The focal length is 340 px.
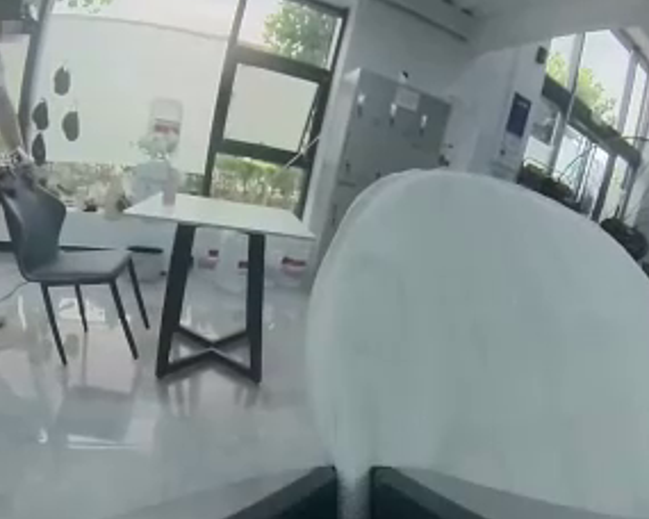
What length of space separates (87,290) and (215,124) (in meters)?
2.116

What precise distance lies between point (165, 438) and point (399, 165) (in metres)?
3.123

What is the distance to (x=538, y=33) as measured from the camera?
2863mm

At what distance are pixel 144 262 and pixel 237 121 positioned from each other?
180.0cm

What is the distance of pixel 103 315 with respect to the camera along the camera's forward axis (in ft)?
7.271

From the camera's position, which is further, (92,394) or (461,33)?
(461,33)

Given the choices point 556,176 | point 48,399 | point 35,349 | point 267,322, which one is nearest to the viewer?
point 48,399

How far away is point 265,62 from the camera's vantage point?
354.5 cm

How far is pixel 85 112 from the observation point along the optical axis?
3100mm

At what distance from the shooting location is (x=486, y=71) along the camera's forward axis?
3.961m

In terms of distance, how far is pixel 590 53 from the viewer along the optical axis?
4.750 m

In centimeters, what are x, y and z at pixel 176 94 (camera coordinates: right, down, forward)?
(-154.5, -173.2, 336.6)

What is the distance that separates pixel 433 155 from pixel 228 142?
87.05 inches

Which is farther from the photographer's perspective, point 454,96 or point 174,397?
point 454,96

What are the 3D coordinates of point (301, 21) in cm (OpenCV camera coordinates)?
(-28.4, -264.0, 349.5)

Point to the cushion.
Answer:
(515,338)

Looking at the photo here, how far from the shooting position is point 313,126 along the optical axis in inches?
155.17

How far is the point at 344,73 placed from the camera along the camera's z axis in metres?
3.537
